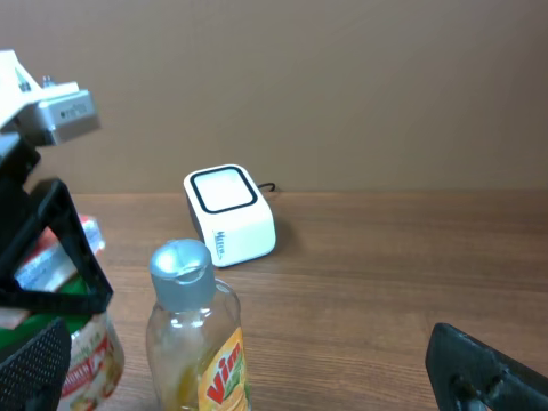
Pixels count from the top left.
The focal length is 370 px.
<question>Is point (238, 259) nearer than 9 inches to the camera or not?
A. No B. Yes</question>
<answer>A.</answer>
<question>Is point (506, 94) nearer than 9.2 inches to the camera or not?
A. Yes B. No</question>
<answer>B.</answer>
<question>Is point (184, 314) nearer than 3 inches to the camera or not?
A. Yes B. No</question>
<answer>B.</answer>
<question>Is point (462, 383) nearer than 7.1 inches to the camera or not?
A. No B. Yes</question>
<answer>B.</answer>
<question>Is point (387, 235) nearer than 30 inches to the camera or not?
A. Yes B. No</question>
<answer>A.</answer>
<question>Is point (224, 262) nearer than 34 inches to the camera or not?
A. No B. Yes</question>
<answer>B.</answer>
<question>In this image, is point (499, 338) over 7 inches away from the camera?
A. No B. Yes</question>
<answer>B.</answer>
